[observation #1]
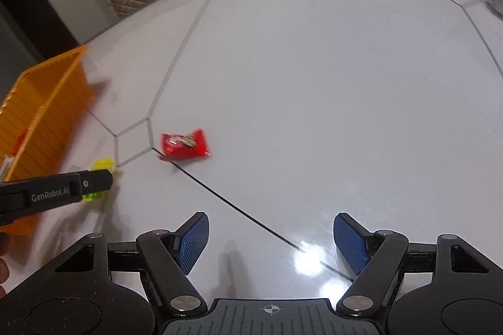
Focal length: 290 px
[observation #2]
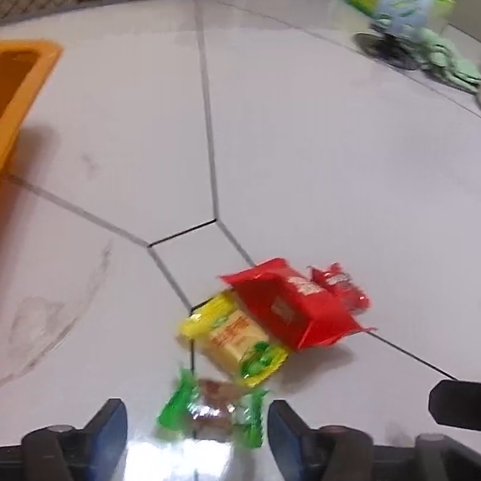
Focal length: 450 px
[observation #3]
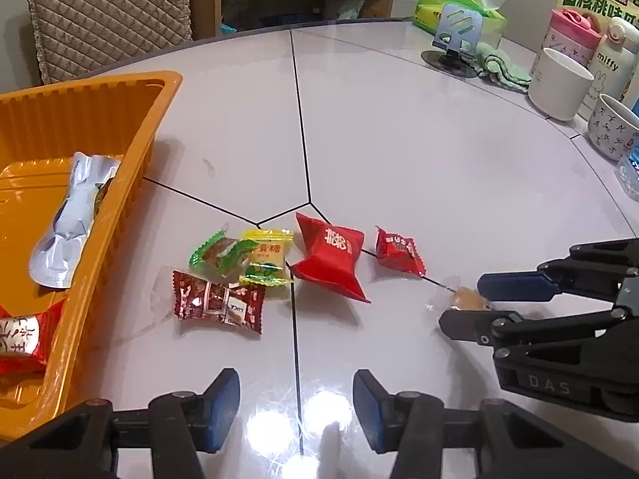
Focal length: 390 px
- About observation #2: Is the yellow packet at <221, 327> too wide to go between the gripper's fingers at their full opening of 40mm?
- No
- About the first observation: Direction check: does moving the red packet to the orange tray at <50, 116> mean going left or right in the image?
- Left
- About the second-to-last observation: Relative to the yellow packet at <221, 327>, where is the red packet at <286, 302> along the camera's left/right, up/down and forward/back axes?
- Right 28mm, then up 11mm, then back 10mm
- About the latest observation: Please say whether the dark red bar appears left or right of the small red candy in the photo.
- Left
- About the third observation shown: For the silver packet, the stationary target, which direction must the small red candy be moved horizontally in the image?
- Left
